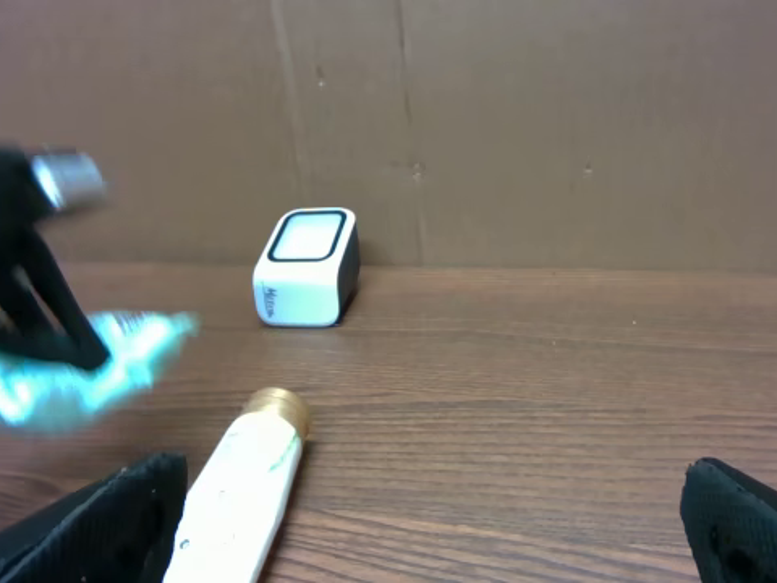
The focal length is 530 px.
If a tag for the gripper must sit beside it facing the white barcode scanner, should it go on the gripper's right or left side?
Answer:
left
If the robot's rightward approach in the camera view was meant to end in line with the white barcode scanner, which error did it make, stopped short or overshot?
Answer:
overshot
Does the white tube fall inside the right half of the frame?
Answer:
no
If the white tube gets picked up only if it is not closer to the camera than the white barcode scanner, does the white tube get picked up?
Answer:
no
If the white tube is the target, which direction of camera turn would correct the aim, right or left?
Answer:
left
